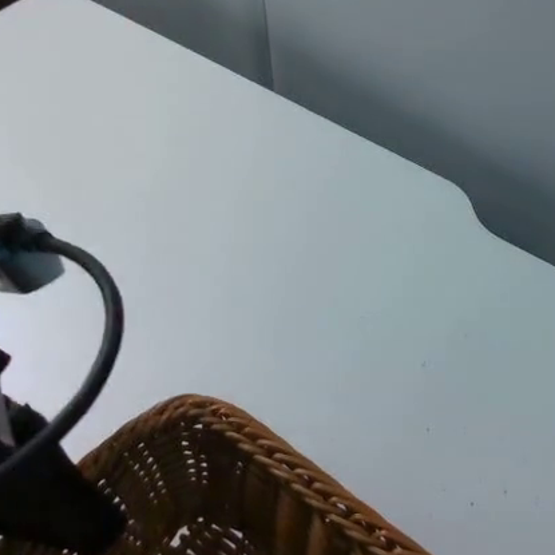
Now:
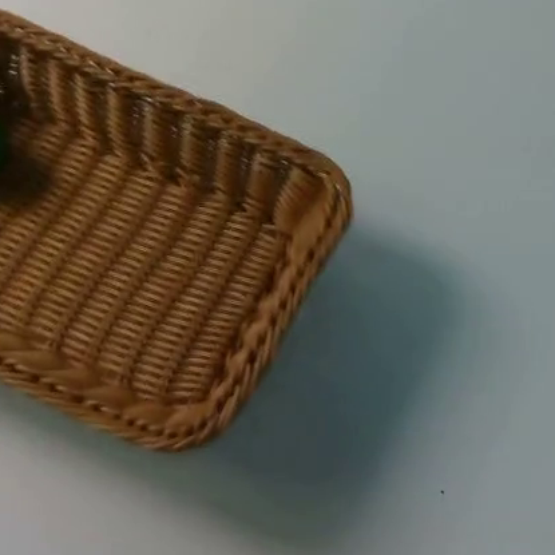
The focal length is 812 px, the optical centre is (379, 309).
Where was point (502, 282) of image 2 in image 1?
out of view
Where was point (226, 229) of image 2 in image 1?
out of view
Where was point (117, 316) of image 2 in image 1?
out of view
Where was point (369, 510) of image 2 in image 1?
out of view
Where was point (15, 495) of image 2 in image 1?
out of view
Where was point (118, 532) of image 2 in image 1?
out of view
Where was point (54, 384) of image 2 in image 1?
out of view
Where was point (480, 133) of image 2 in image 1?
out of view
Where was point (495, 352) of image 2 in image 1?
out of view
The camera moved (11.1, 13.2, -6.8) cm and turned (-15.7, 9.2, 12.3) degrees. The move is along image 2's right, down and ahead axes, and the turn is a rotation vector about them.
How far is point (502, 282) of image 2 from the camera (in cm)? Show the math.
Match in image 1: out of view, so can't triangulate
Depth by eye ≈ 53.1 cm
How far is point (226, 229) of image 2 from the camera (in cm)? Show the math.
Match in image 1: out of view, so can't triangulate
Depth by eye ≈ 51.2 cm
